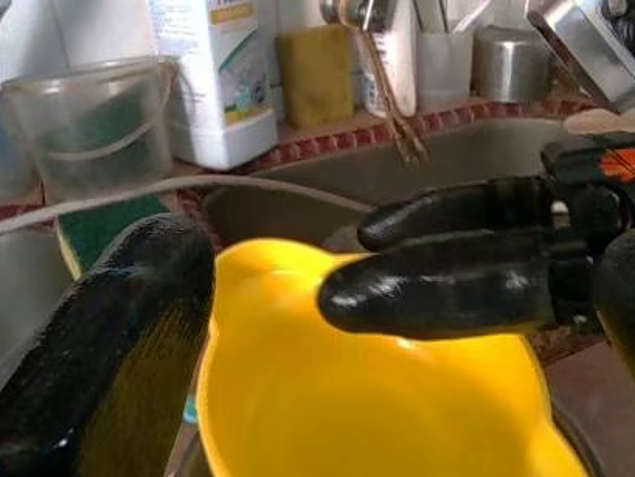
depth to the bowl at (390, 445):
8.3 inches.
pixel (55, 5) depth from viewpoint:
20.1 inches.
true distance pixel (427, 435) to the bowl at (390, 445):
0.5 inches.
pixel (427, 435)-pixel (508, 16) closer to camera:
Pixel (427, 435).
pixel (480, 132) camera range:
24.6 inches.
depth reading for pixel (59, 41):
20.6 inches.
